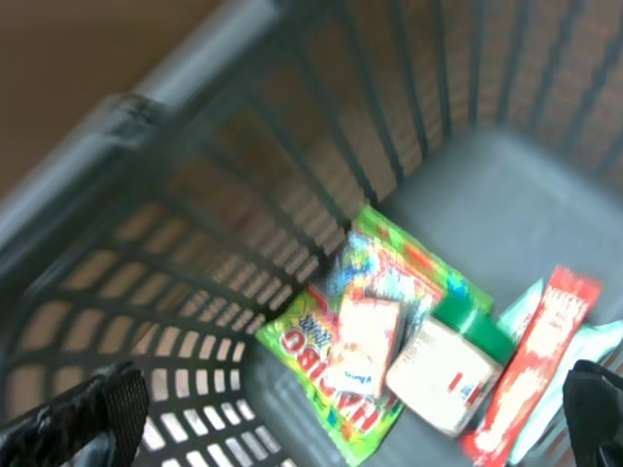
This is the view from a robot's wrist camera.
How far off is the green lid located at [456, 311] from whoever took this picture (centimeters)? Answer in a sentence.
In this image, the depth of the green lid located at [456, 311] is roughly 31.2 cm.
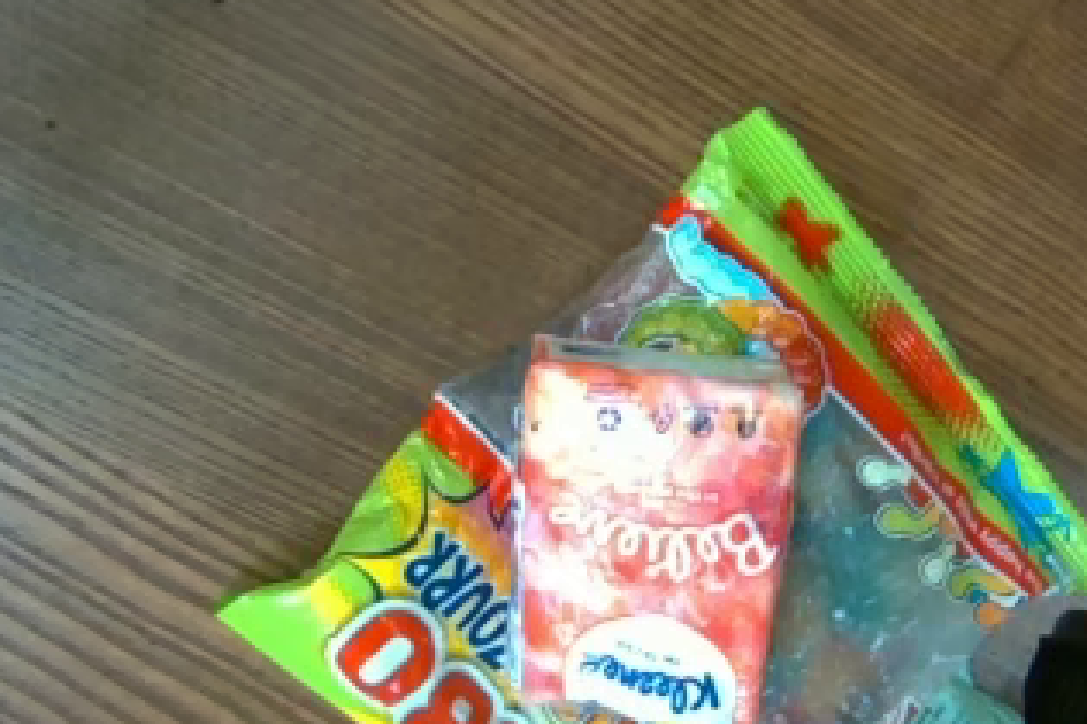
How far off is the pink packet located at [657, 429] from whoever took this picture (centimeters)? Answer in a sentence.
In this image, the depth of the pink packet located at [657, 429] is roughly 21.1 cm.
